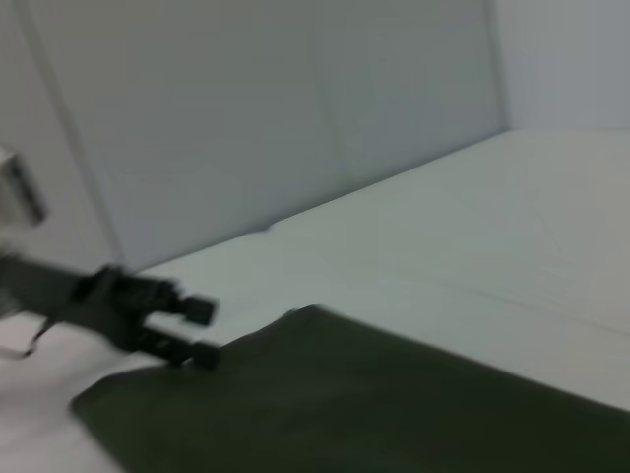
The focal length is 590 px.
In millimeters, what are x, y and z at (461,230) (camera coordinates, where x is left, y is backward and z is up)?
(-170, -724, 10)

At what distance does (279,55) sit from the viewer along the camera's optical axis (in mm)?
887

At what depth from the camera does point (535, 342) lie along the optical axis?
1.479 ft

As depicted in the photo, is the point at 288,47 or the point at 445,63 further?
the point at 445,63

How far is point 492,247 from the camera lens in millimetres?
646

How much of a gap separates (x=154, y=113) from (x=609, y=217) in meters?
0.569

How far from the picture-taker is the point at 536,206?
2.429 feet

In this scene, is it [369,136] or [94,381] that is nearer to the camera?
[94,381]

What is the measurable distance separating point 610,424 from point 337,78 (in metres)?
0.723

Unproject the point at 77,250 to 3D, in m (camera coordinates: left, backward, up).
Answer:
(0.308, -0.760, -0.016)

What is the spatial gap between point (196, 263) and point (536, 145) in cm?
61.9

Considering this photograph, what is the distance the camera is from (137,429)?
43.5 cm

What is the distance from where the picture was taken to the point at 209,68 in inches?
32.50

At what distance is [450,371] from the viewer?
1.422 feet

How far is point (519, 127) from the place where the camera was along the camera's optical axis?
1150mm

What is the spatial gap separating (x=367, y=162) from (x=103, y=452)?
0.698 meters

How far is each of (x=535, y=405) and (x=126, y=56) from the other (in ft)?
2.073

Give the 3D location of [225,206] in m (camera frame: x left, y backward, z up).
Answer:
(0.139, -0.874, 0.047)

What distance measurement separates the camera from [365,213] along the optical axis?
0.876 m

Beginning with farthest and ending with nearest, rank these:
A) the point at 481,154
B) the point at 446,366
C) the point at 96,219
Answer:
the point at 481,154
the point at 96,219
the point at 446,366

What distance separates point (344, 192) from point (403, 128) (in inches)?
6.64

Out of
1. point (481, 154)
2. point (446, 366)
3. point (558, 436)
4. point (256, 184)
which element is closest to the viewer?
point (558, 436)

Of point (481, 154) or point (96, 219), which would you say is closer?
point (96, 219)
